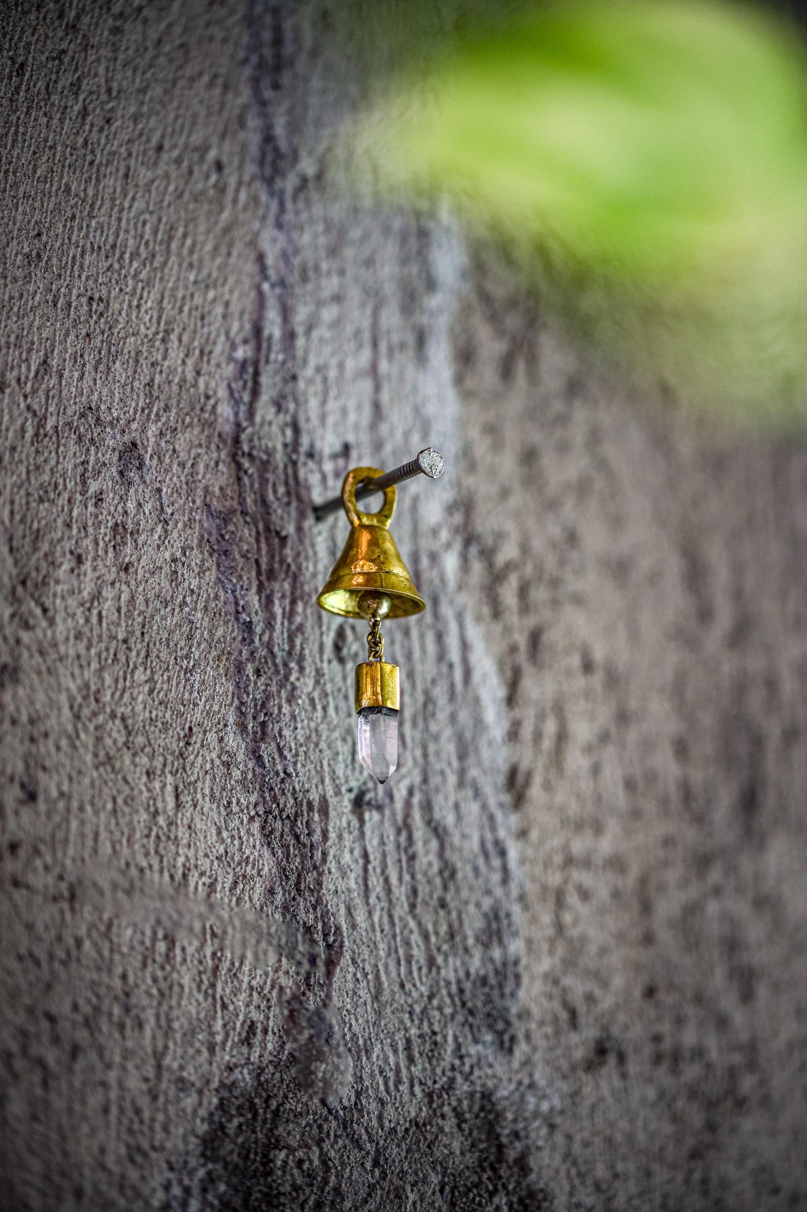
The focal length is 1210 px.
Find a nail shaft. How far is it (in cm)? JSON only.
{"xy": [389, 479], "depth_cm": 28.1}
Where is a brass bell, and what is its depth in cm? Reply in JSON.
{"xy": [376, 600], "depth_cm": 27.7}
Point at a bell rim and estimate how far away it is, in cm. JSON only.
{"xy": [361, 588], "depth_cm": 26.7}
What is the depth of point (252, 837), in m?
0.282
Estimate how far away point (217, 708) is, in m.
0.284
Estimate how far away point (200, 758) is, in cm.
28.1
